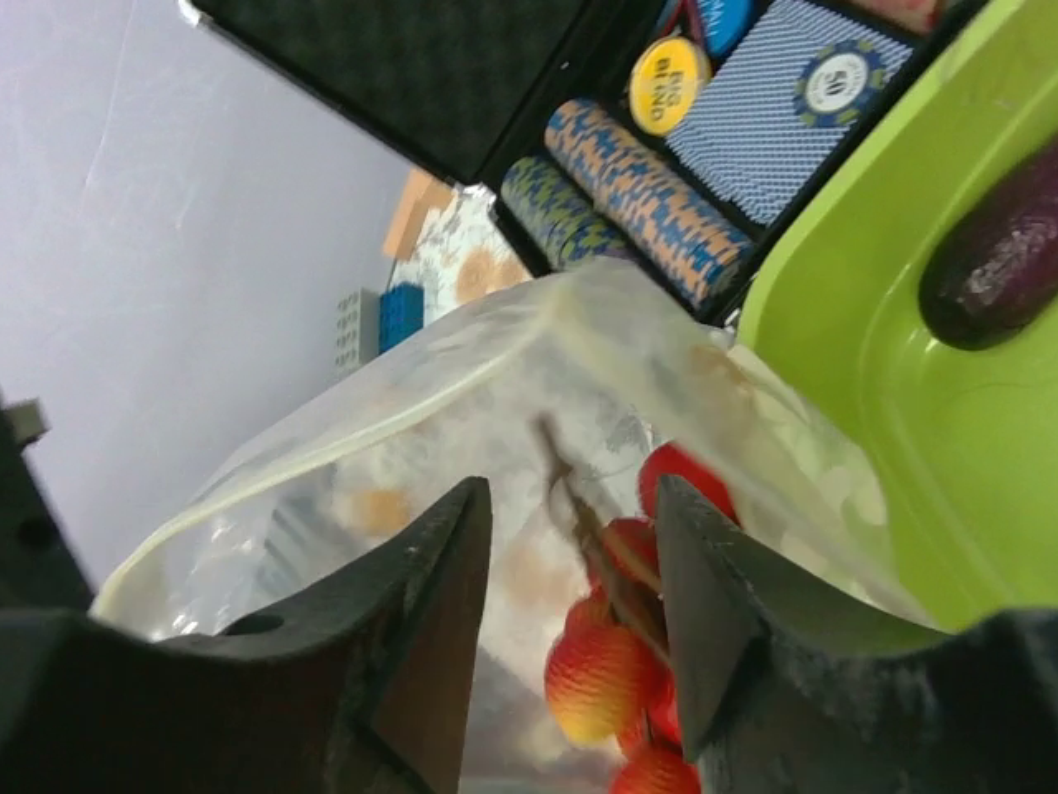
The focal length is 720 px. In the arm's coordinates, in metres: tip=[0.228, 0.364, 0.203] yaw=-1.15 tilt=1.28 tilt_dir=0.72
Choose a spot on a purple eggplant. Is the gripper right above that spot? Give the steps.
Purple eggplant: at (1024, 243)
Spot straight below the gripper: (886, 541)
Offset right in the image ≈ 0.061 m
Offset up in the image ≈ 0.093 m
Image right, in the arm's axes = (cos(yaw), sin(yaw)) = (cos(-1.15), sin(-1.15)) = (0.408, -0.913)
Image up, in the arm's axes = (-sin(yaw), cos(yaw)) = (0.913, 0.408)
Move = offset right × image right + offset up × image up = 0.061 × (0.408, -0.913) + 0.093 × (0.913, 0.408) = (0.110, -0.018) m
Goal = tip + move = (0.228, 0.364) + (0.110, -0.018) = (0.338, 0.346) m
Distance to move = √(0.110² + (-0.018)²) = 0.111 m
Lined up (within 0.02 m)? 0.111 ≥ 0.02, so no
